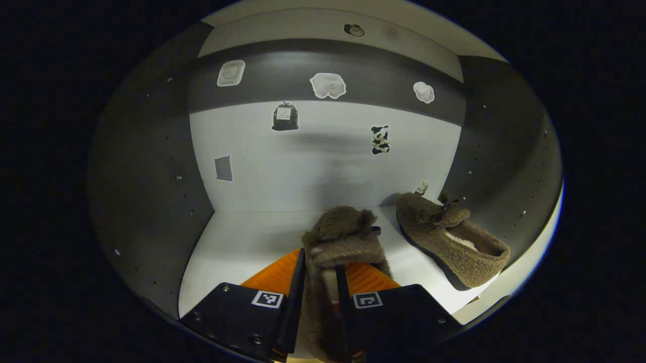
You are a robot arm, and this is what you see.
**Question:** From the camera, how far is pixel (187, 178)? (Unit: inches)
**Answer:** 6.9 in

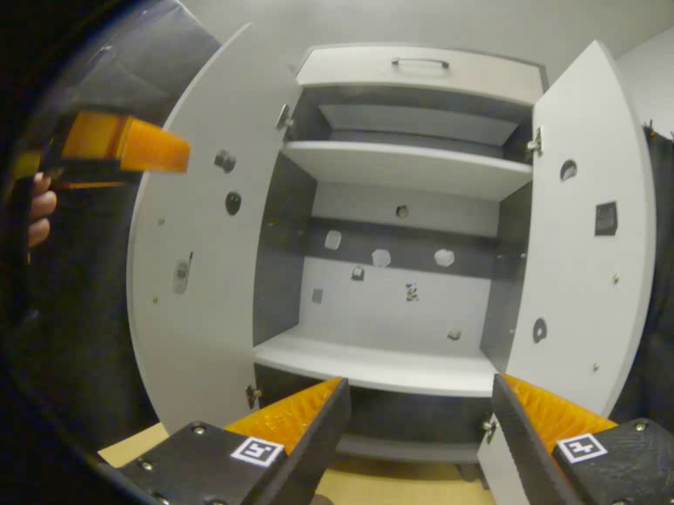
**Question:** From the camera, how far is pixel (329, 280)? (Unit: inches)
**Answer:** 29.0 in

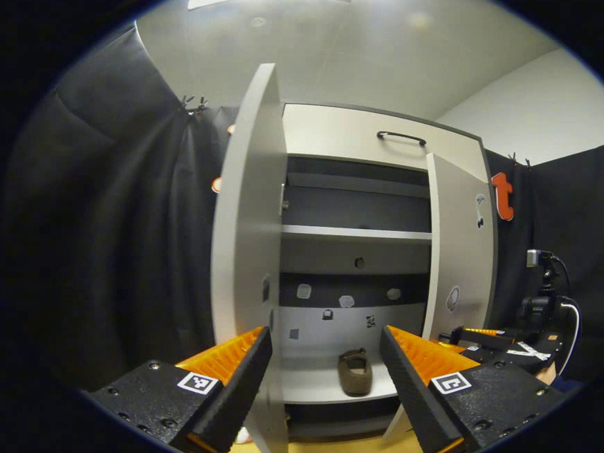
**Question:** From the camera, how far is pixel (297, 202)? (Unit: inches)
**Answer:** 27.5 in

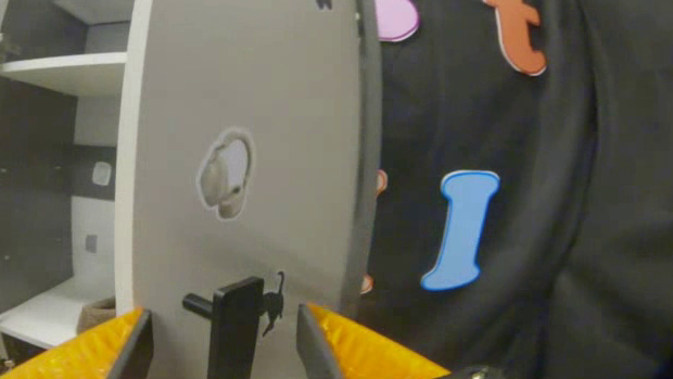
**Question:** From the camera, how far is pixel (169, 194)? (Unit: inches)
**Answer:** 5.2 in

